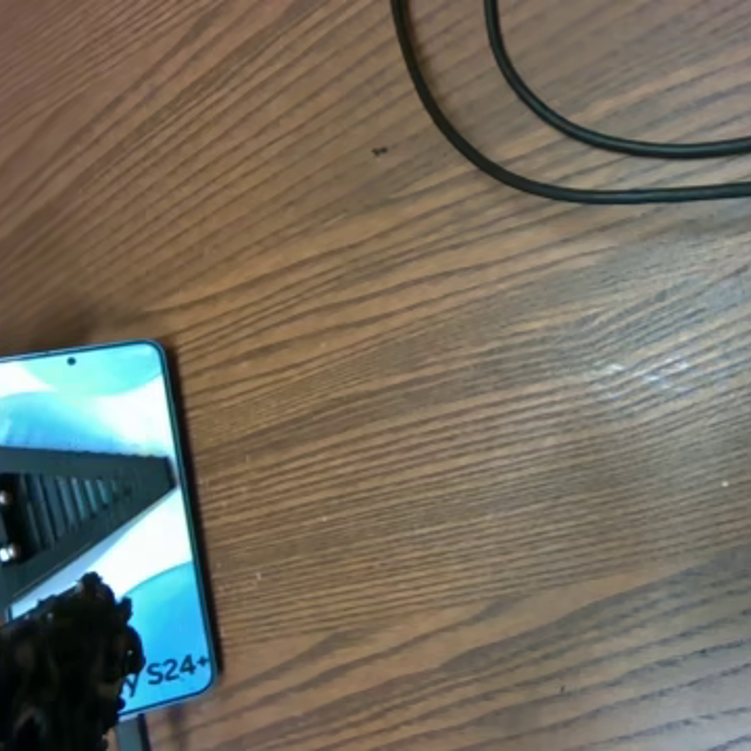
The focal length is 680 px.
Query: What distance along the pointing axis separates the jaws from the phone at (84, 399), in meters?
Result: 0.188 m
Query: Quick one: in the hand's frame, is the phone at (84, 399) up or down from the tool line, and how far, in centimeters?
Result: 6.1 cm down
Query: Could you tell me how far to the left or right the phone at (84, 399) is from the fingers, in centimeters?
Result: 17.1 cm left
